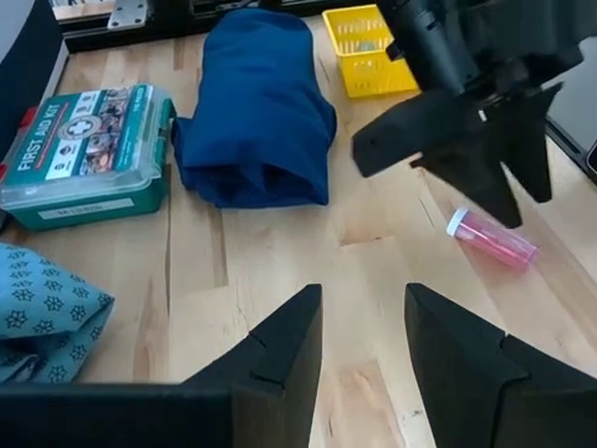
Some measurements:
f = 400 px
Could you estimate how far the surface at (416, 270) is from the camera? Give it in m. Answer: 0.292 m
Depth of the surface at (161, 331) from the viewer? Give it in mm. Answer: 283 mm
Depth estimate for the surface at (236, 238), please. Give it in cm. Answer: 33.1 cm
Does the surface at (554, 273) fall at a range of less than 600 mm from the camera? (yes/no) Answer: yes
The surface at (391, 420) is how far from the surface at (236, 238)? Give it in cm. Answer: 17.8 cm
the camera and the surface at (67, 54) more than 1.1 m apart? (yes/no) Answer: no
